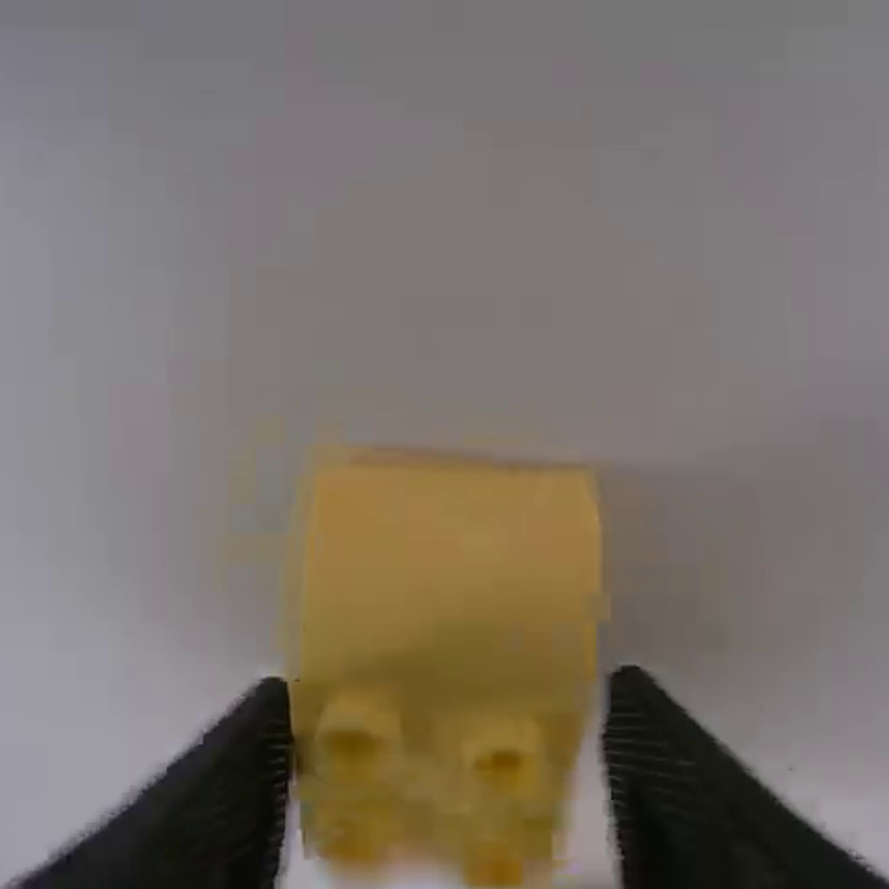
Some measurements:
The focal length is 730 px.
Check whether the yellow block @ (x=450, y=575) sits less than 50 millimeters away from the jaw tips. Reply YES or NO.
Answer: YES
